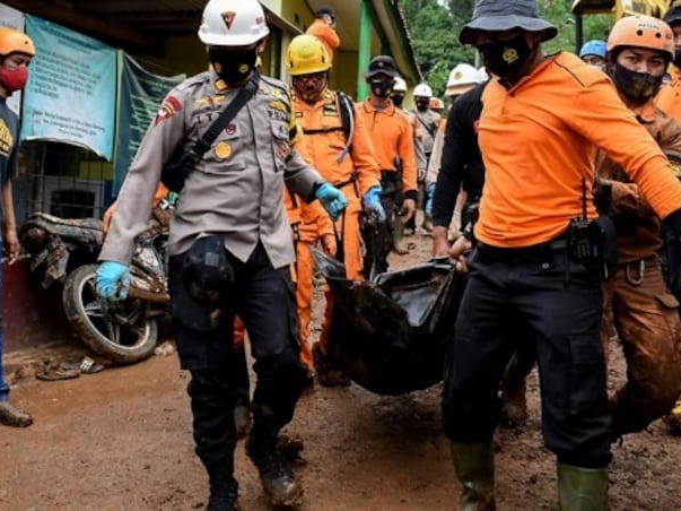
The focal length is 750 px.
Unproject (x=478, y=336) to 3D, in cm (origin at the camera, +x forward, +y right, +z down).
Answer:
(279, 51, 30)

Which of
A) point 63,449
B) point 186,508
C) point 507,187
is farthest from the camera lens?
point 63,449

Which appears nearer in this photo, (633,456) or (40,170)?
(633,456)

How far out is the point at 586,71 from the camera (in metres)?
2.60

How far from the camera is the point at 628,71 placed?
3241mm

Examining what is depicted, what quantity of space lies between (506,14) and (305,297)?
2.35 m

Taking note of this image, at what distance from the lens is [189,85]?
10.2ft

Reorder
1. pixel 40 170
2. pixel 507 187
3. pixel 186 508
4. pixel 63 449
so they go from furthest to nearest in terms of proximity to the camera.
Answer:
1. pixel 40 170
2. pixel 63 449
3. pixel 186 508
4. pixel 507 187

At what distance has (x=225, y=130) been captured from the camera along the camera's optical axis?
305 cm

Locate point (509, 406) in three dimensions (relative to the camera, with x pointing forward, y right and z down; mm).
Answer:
(4193, 945, 842)

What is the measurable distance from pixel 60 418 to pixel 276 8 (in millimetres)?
6665

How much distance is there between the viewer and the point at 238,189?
10.0ft

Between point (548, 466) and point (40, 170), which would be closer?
point (548, 466)

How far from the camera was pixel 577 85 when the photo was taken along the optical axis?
8.43ft

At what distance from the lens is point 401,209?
739 centimetres

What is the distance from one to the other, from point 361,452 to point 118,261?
1738 millimetres

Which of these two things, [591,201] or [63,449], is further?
[63,449]

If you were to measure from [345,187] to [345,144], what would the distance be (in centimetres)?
29

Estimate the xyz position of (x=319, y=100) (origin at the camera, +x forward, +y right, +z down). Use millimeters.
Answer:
(5065, -146, -1052)

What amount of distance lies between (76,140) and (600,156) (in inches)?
167

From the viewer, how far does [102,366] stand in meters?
5.46

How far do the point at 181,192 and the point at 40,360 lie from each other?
301 centimetres

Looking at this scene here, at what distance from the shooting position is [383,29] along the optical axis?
14.6 m
